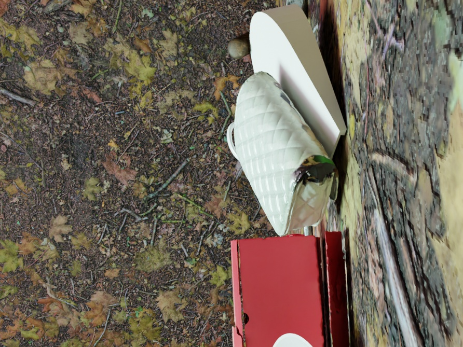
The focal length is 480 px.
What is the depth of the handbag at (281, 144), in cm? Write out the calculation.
Opposite edges: (243, 83), (319, 222)
True size: about 20.8 cm
Size in the image = sqrt((319 - 243)^2 + (222 - 83)^2) = 158 px
Distance from the camera = focal length * true size / size in the image = 480 * 20.8 / 158 = 63.2 cm
